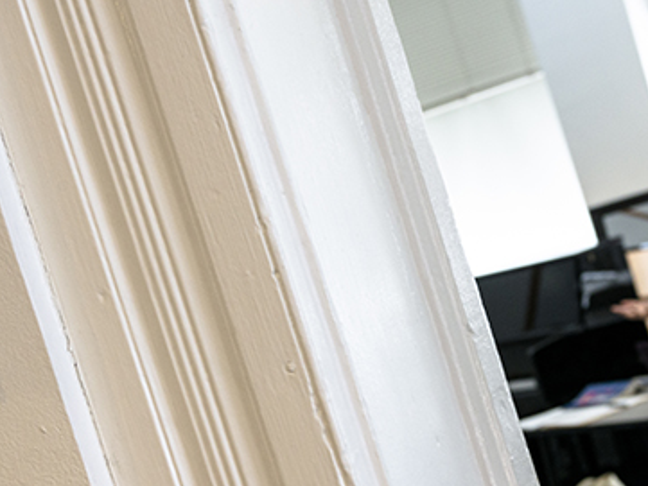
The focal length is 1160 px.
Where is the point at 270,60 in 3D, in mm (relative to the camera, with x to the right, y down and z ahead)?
(-32, -110, 703)

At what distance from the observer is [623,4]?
6861 mm

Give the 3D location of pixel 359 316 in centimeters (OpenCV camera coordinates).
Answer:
(2, 4, 71)

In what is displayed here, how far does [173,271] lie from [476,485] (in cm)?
25

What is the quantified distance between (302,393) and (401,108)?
0.23m

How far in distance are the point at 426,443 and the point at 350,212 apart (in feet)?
0.50

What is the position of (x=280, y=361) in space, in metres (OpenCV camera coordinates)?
(-0.02, 0.07, 0.67)

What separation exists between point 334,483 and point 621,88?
658 centimetres

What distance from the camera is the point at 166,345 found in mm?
688

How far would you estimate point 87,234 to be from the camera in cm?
69

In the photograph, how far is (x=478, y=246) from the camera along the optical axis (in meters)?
7.99

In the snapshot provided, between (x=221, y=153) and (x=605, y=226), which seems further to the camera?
(x=605, y=226)

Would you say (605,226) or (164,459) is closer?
(164,459)

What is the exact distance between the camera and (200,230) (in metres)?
0.68

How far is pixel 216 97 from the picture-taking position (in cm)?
67

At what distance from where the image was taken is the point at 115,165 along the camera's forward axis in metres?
0.69

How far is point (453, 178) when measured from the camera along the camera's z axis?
26.1 feet

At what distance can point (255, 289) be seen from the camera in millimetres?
669

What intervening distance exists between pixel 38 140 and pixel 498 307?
5.46 metres

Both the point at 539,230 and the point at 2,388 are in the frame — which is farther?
the point at 539,230

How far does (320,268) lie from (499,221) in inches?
286
